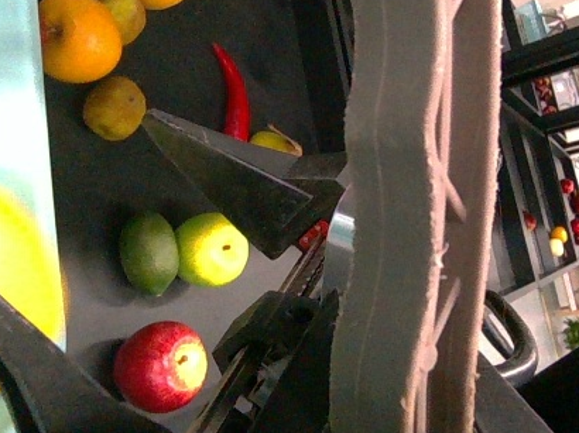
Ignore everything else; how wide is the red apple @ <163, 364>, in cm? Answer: 8.0 cm
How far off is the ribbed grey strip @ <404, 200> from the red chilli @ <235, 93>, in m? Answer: 0.709 m
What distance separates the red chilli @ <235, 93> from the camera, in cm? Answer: 74.9 cm
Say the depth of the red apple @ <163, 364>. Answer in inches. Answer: 19.2 in
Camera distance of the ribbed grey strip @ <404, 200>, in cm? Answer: 6.4 cm
